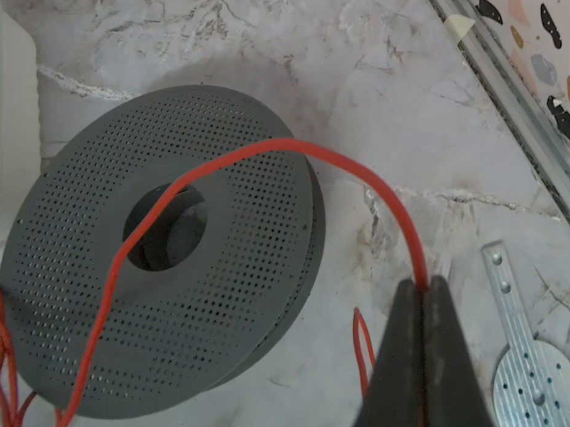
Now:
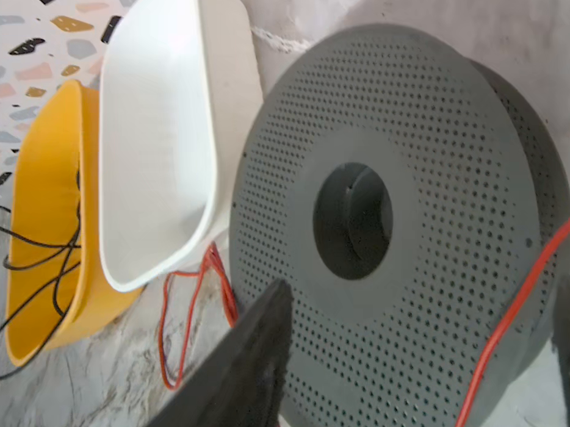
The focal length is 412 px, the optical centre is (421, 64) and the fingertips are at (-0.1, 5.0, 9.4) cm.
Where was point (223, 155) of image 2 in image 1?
[2, 174]
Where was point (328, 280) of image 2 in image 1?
[131, 272]
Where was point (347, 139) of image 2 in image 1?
[175, 166]
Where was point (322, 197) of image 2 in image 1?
[135, 210]
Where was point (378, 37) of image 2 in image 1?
[216, 96]
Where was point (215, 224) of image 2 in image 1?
out of view
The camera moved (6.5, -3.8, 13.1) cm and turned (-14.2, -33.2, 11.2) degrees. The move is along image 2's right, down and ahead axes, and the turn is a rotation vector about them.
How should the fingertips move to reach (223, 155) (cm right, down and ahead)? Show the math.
Same point in image 1: (2, 174)
Lens distortion: small
Corrected for the turn = (2, 174) rotated by (14.2, 33.2, -11.2) degrees = (348, 88)
Disparity in x = 348 − 223 = 125 px
Pixels from centre = 348 − 421 = -73 px
Depth = (focal length × move right − pixels from centre × move ahead) / disparity = (412 × 6.5 − (-73) × 13.1) / 125 = (2678 − (-956.3)) / 125 = 3634.3 / 125 = 29.1 cm
Right of the camera ≈ -14.0 cm
Down from the camera ≈ 6.0 cm
From the fingertips = (right, down, depth) − fingertips = (-14.0, 6.0, 29.1) − (-0.1, 5.0, 9.4) = (-13.9, 1.0, 19.7) cm
Between the fingers? no
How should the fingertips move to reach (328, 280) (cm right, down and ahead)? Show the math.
Same point in image 1: (131, 272)
Lens distortion: small
Corrected for the turn = (131, 272) rotated by (14.2, 33.2, -11.2) degrees = (442, 152)
Disparity in y = 152 − 280 = -128 px
Pixels from centre = 152 − 64 = 88 px
Depth = (focal length × move down − pixels from centre × move ahead) / disparity = (412 × (-3.8) − 88 × 13.1) / (-128) = (-1565.6 − 1152.8) / (-128) = -2718.4 / (-128) = 21.2 cm
Right of the camera ≈ -4.8 cm
Down from the camera ≈ 10.4 cm
From the fingertips = (right, down, depth) − fingertips = (-4.8, 10.4, 21.2) − (-0.1, 5.0, 9.4) = (-4.7, 5.4, 11.8) cm
Between the fingers? no
